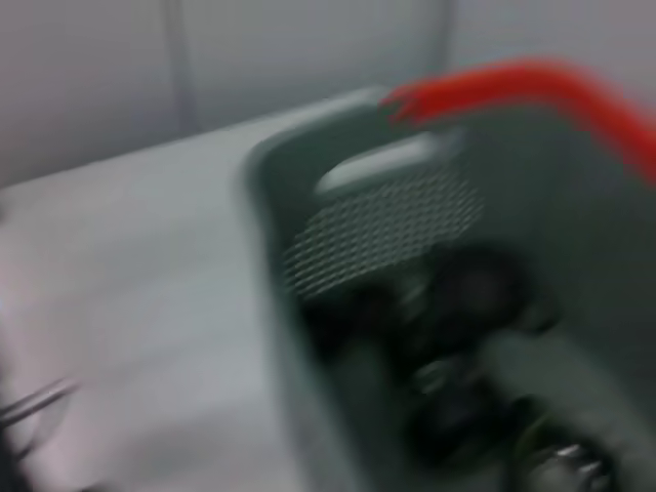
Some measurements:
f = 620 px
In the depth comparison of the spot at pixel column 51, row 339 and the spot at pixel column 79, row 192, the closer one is the spot at pixel column 51, row 339.
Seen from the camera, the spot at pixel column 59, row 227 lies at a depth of 60cm.
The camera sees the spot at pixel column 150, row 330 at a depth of 52cm.
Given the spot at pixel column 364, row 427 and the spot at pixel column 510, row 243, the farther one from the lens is the spot at pixel column 510, row 243.
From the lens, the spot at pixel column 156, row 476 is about 44cm away.
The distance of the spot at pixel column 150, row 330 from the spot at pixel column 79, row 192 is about 20cm.
